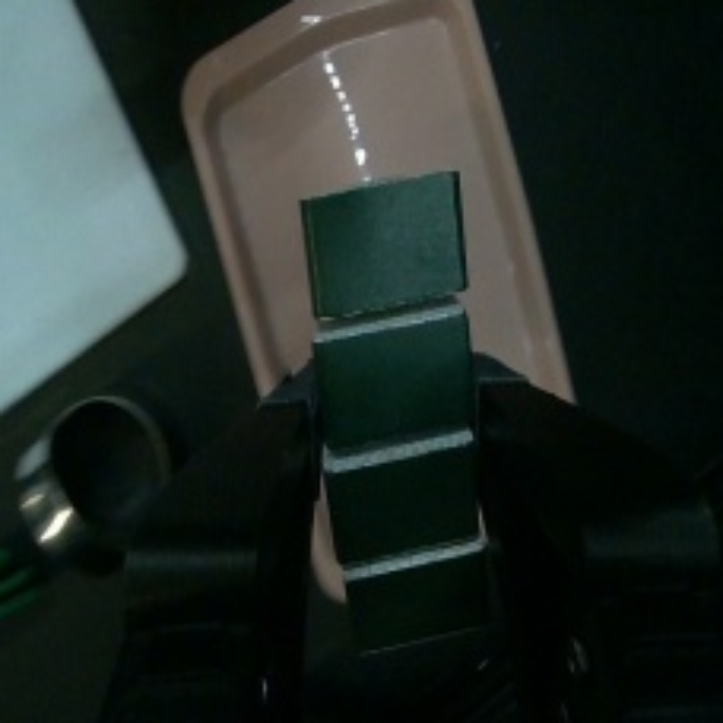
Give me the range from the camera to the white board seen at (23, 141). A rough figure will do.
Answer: Somewhere near 23cm.
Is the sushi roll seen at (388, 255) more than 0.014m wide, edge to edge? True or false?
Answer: True
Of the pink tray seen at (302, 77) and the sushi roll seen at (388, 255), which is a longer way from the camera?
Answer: I'd go with the pink tray.
